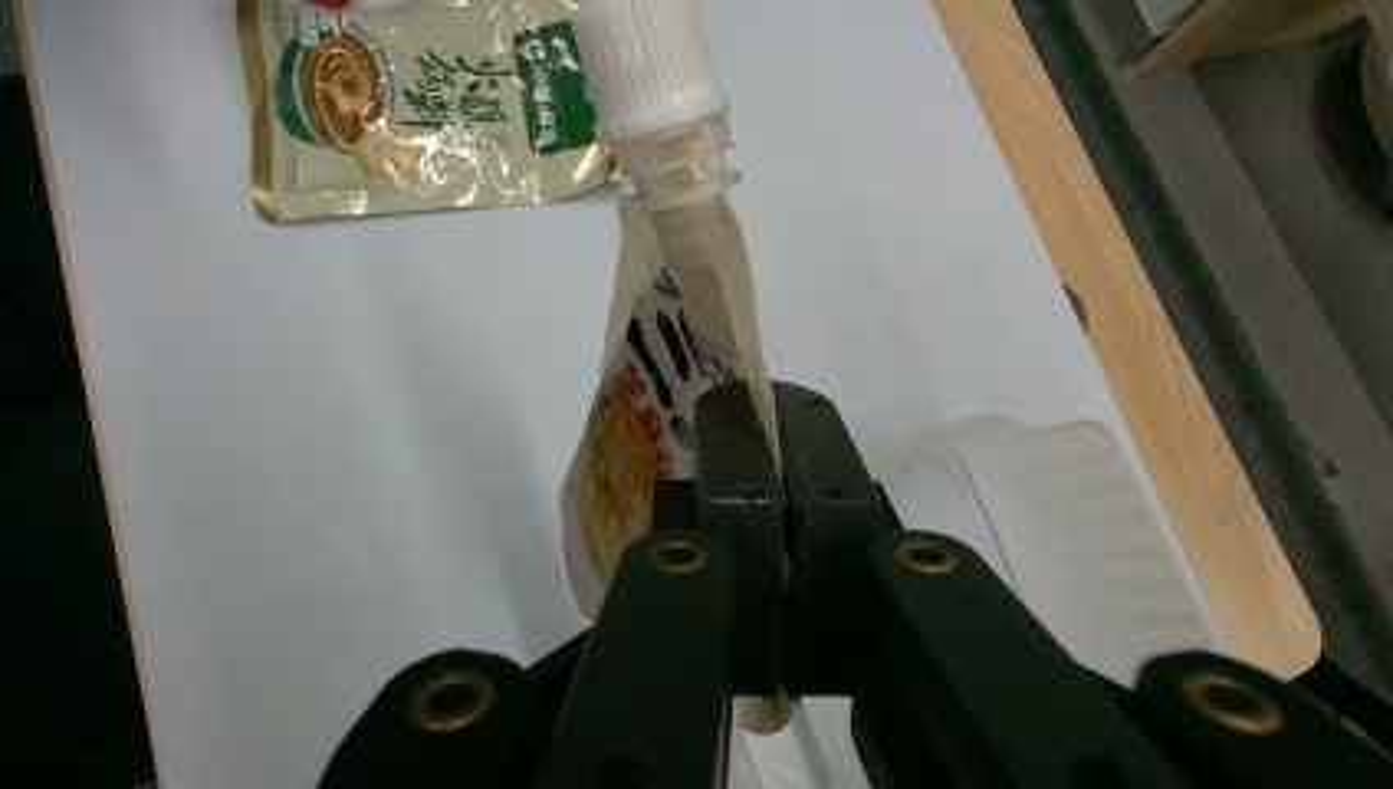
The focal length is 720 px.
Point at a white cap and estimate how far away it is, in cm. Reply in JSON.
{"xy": [645, 57], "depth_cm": 8.6}
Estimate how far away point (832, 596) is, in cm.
7.9
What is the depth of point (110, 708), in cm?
36.2
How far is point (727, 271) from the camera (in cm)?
9.2
